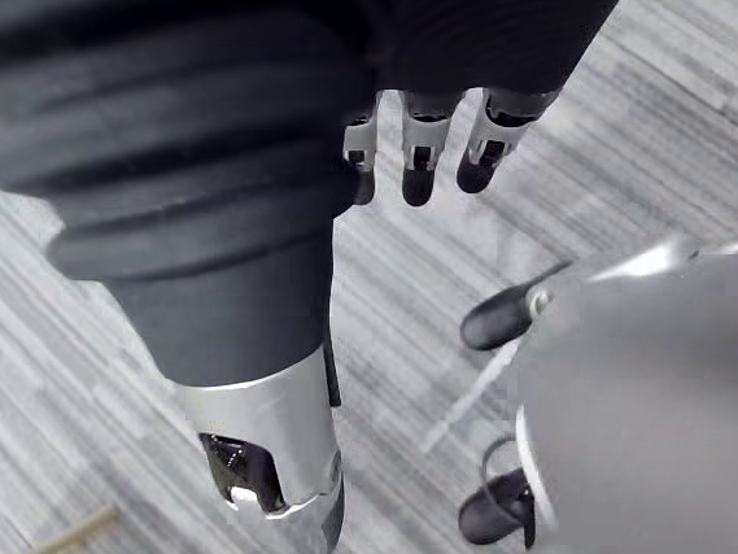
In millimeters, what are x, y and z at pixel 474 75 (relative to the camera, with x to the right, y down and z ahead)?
(20, -39, 77)

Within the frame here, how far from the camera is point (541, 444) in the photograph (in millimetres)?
92

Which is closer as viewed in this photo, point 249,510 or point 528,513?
point 249,510

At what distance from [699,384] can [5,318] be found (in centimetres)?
107.2

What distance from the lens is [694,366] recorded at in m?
0.080

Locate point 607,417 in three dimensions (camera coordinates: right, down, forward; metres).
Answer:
(0.052, 0.031, 0.085)

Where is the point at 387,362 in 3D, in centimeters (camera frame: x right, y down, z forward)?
(2.8, 13.4, 60.9)

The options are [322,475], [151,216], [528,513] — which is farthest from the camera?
[528,513]

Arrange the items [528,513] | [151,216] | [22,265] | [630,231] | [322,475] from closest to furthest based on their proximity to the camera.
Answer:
[151,216] → [322,475] → [528,513] → [630,231] → [22,265]

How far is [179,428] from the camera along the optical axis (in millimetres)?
676

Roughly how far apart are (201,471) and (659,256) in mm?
747

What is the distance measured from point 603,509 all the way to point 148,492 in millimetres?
818

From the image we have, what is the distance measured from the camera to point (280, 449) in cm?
6.7

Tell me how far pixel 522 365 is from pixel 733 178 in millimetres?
637

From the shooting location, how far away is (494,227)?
1.952 feet

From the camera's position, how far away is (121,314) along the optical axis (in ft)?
2.368

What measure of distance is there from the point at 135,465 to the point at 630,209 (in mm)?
910

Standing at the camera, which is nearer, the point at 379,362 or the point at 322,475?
the point at 322,475

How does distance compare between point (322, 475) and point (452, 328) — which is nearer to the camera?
point (322, 475)

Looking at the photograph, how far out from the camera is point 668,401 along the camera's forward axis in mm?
80

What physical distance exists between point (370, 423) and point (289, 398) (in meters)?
0.580

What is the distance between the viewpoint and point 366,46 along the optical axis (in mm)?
53

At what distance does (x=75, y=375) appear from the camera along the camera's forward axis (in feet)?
2.396
